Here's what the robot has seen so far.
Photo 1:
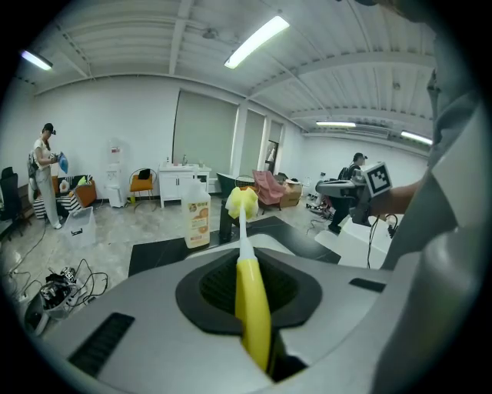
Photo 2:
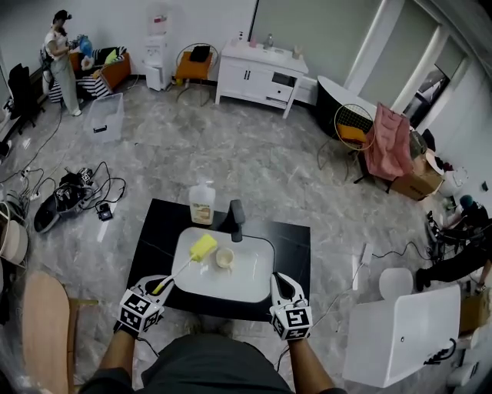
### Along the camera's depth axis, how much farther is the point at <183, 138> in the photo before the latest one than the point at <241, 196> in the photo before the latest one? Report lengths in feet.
6.9 feet

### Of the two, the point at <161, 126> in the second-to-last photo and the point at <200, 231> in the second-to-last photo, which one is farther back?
The point at <161, 126> in the second-to-last photo

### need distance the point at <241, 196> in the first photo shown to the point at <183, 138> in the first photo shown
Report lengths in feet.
9.2 feet

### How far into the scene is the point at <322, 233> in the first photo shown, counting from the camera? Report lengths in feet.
6.3 feet

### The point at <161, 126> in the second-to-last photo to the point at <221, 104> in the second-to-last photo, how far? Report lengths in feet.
5.1 feet

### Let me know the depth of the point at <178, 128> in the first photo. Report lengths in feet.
7.0 feet

